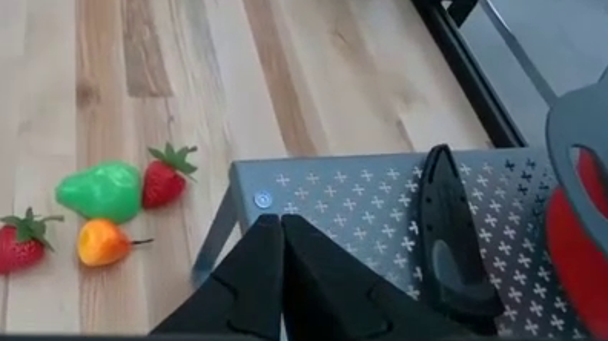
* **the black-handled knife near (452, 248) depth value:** 24.9 centimetres
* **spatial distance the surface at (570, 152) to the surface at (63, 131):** 33.7 centimetres
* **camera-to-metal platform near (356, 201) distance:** 26.1 centimetres
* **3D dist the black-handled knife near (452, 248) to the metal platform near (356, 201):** 4.9 centimetres
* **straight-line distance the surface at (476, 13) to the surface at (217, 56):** 212.3 centimetres
